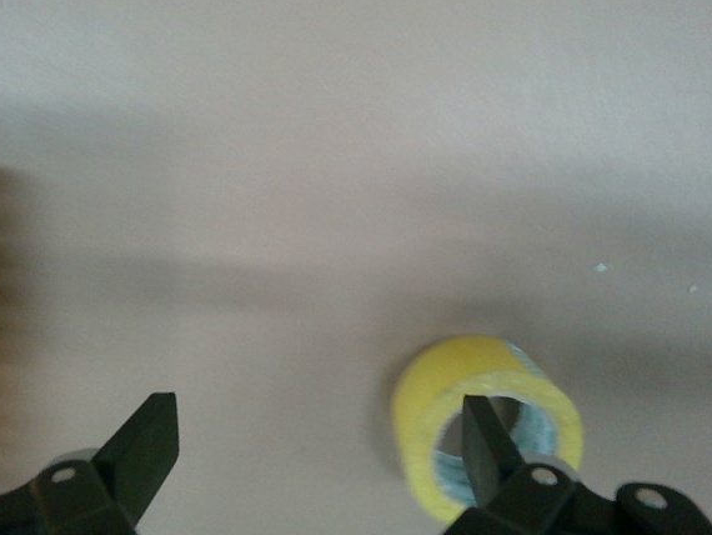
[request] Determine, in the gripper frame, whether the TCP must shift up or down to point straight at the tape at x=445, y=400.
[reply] Down
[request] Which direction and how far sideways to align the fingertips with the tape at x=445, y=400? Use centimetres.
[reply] Right by 6 cm
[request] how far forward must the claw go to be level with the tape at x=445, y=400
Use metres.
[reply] 0.10 m
